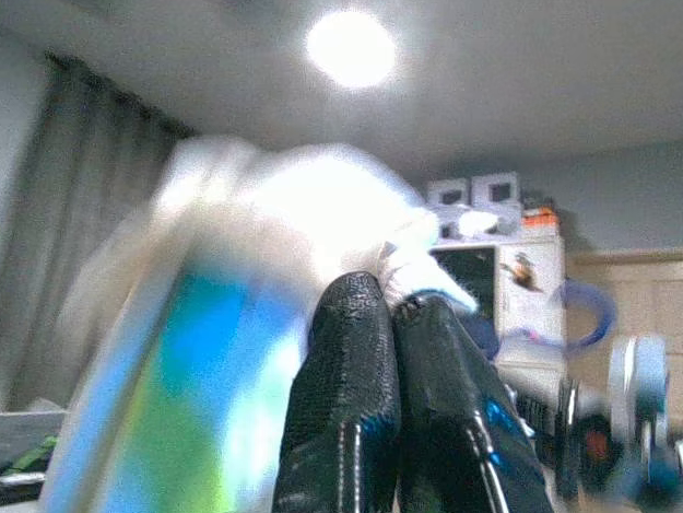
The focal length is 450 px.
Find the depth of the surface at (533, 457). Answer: 5.8 centimeters
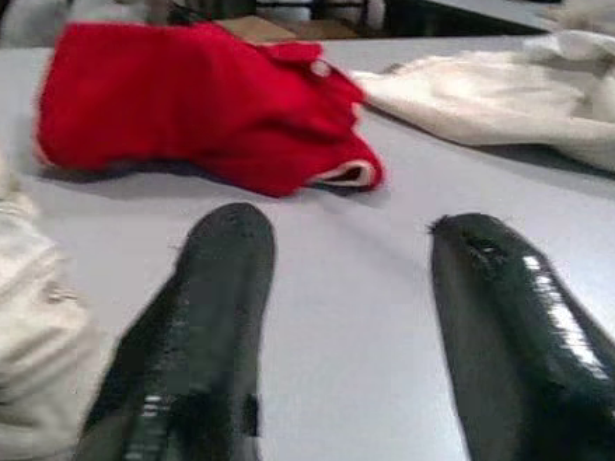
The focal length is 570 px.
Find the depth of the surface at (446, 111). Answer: 51.5 centimeters
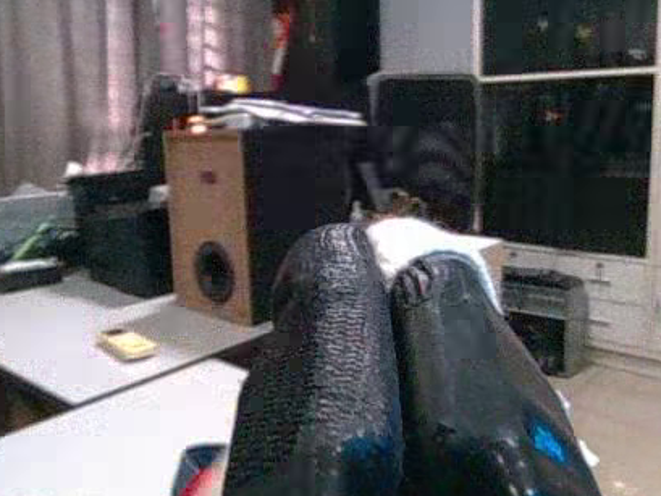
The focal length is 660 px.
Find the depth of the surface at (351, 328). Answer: 7.0 centimeters
